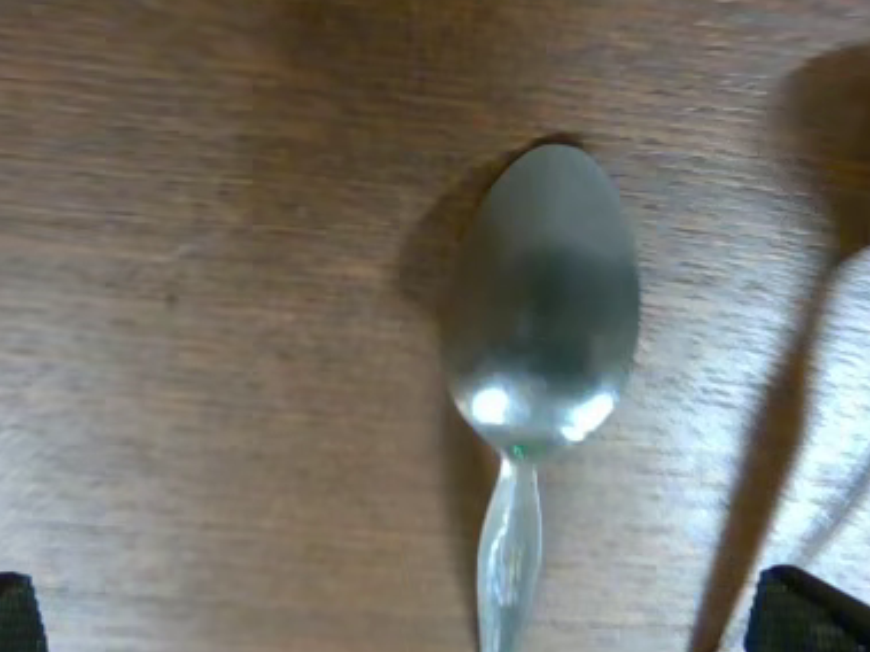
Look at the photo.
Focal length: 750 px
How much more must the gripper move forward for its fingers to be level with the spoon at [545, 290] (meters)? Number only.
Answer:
0.025
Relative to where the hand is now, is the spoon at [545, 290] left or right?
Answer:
right
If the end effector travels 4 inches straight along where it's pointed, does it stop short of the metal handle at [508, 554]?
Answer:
no
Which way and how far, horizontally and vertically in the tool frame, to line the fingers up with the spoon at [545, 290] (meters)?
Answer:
right: 0.021; up: 0.034
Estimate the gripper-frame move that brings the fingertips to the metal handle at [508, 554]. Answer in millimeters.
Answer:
right: 22; down: 32; forward: 47
